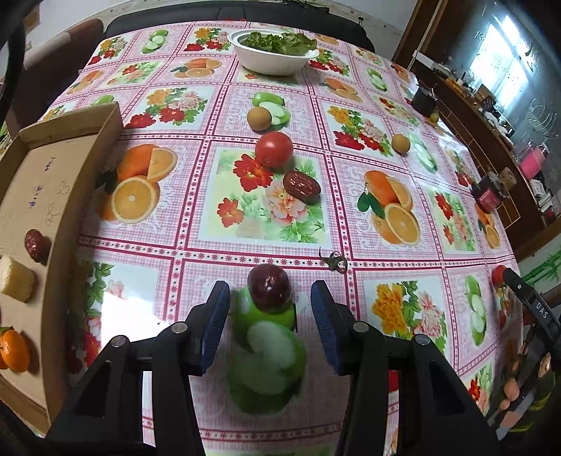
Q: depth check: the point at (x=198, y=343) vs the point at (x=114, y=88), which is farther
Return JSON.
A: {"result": "point at (x=114, y=88)"}
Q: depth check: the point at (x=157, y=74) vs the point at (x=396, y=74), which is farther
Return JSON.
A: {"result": "point at (x=396, y=74)"}
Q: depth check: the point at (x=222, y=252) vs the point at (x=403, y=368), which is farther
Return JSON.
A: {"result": "point at (x=222, y=252)"}
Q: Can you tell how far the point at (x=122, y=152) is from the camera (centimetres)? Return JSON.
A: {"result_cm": 17.0}
